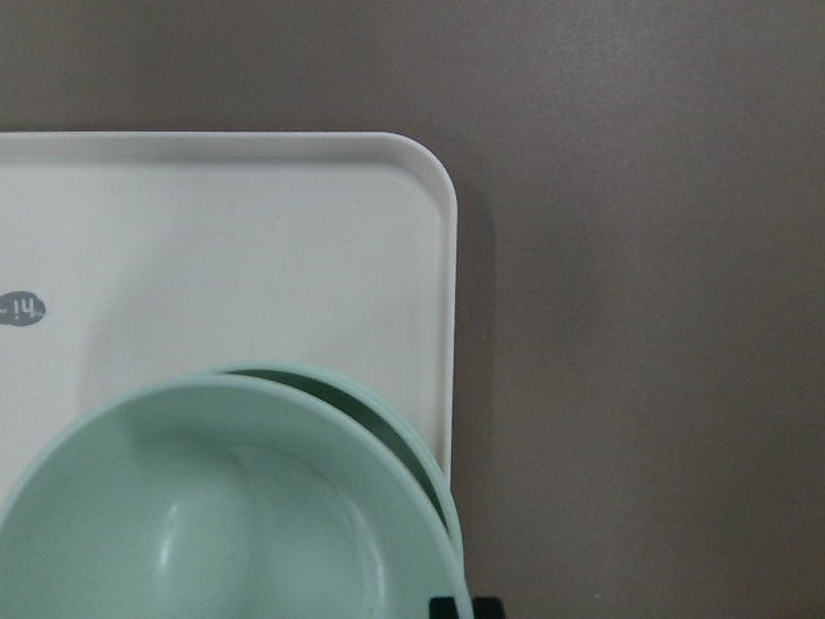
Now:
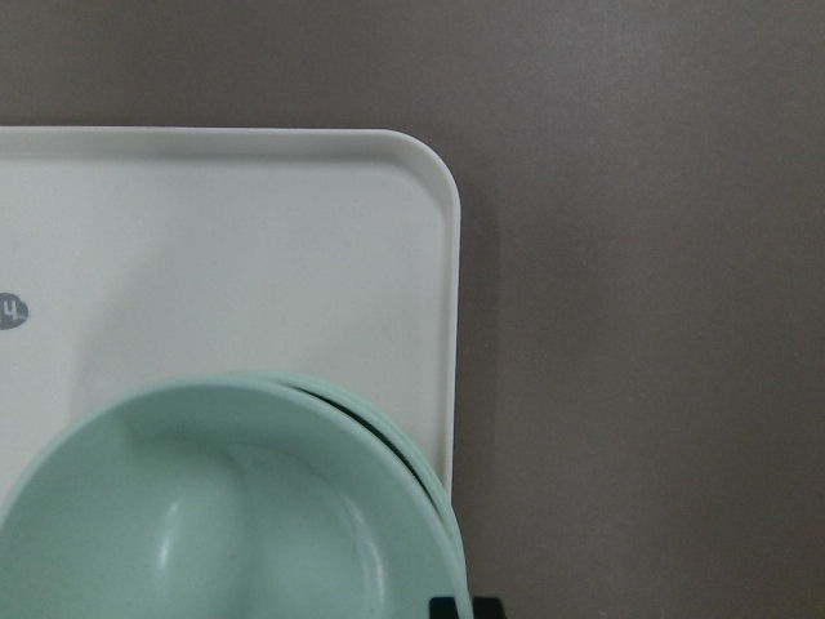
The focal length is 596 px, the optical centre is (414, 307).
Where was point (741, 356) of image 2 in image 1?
[730, 348]
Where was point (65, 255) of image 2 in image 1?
[78, 256]
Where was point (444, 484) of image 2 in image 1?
[443, 472]
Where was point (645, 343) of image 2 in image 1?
[636, 336]
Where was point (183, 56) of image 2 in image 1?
[191, 64]
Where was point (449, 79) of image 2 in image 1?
[445, 83]
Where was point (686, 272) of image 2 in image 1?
[675, 267]
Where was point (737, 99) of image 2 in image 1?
[724, 100]
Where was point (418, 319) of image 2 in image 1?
[417, 314]
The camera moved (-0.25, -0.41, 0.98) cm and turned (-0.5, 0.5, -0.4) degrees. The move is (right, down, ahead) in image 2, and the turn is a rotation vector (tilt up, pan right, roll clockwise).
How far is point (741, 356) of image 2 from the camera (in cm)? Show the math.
Same point in image 1: (730, 348)
Lens distortion: small
With the camera's turn undone = (730, 348) rotated by (0.5, -0.5, 0.4) degrees = (723, 345)
Shift in x = 723 - 741 = -18 px
Pixels from centre = 723 - 414 = 309 px
Depth = (focal length × move right - pixels from centre × move ahead) / shift = (596 × (-0.25) - 309 × 0.98) / (-18) = (-149 - 302.82) / (-18) = -451.82 / (-18) = 25.1 cm
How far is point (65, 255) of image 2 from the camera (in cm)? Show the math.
Same point in image 1: (78, 256)
Lens distortion: small
With the camera's turn undone = (78, 256) rotated by (0.5, -0.5, 0.4) degrees = (71, 248)
Shift in y = 248 - 255 = -7 px, too small to triangulate
Depth by eye ≈ 26.3 cm
